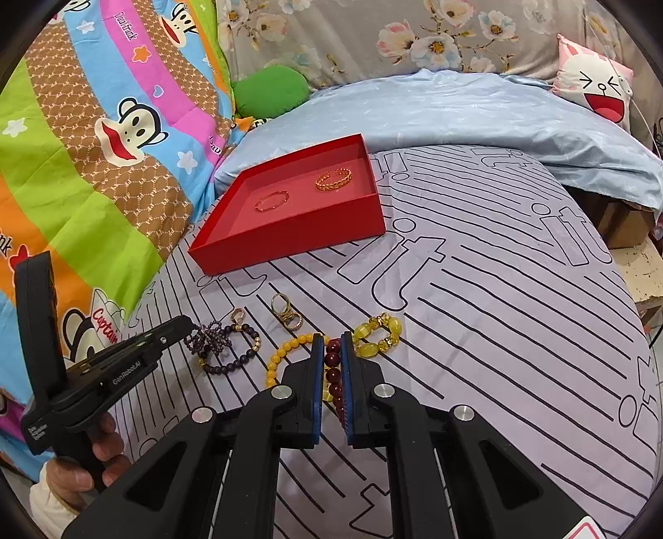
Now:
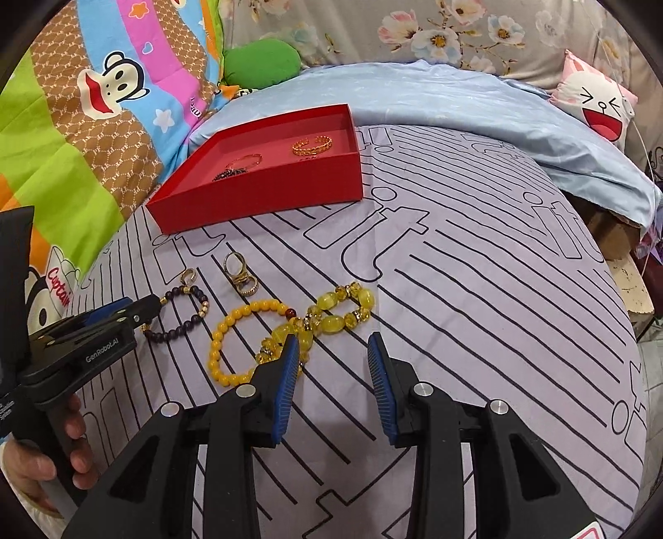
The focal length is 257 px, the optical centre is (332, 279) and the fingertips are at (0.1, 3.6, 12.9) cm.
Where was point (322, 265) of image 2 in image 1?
[356, 299]
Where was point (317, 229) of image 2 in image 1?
[349, 266]
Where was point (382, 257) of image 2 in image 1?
[407, 287]
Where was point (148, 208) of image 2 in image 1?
[189, 253]
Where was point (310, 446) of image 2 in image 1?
[354, 449]
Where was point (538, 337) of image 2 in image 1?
[545, 345]
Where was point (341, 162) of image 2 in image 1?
[362, 203]
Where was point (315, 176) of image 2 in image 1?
[342, 218]
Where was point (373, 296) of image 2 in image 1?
[401, 323]
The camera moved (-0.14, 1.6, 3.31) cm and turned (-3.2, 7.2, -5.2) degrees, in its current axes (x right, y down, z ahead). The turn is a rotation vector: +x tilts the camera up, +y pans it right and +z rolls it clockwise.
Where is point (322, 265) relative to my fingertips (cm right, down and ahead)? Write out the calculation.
Same point in image 1: (356, 299)
Lens distortion: small
Without the rotation = (356, 299) rotated by (3.2, -7.2, 5.2) degrees = (322, 285)
Shift in y = 285 - 265 = 20 px
Pixels from centre = 285 - 279 = 6 px
Depth = (focal length * move down - pixels from centre * move ahead) / shift = (257 * 1.6 - 6 * 3.31) / 20 = (411.2 - 19.86) / 20 = 391.34 / 20 = 19.6 cm
Right of the camera = (x - centre x) * depth / focal length = (322 - 332) * 19.6 / 257 = -0.8 cm
Down from the camera = (y - centre y) * depth / focal length = (265 - 279) * 19.6 / 257 = -1.1 cm
From the fingertips = (right, down, depth) - fingertips = (-0.8, -1.1, 19.6) - (0.1, 3.6, 12.9) = (-0.9, -4.7, 6.7) cm
If I closed now, would that point be between the fingertips? no
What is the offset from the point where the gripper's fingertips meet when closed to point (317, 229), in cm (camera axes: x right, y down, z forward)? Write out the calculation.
Same point in image 1: (349, 266)
Lens distortion: small
Without the rotation = (349, 266) rotated by (3.2, -7.2, 5.2) degrees = (318, 252)
Shift in y = 252 - 229 = 23 px
Pixels from centre = 252 - 279 = -27 px
Depth = (focal length * move down - pixels from centre * move ahead) / shift = (257 * 1.6 - (-27) * 3.31) / 23 = (411.2 - (-89.37)) / 23 = 500.57 / 23 = 21.8 cm
Right of the camera = (x - centre x) * depth / focal length = (317 - 332) * 21.8 / 257 = -1.3 cm
Down from the camera = (y - centre y) * depth / focal length = (229 - 279) * 21.8 / 257 = -4.2 cm
From the fingertips = (right, down, depth) - fingertips = (-1.3, -4.2, 21.8) - (0.1, 3.6, 12.9) = (-1.4, -7.8, 8.9) cm
If I closed now, would that point be between the fingertips? no
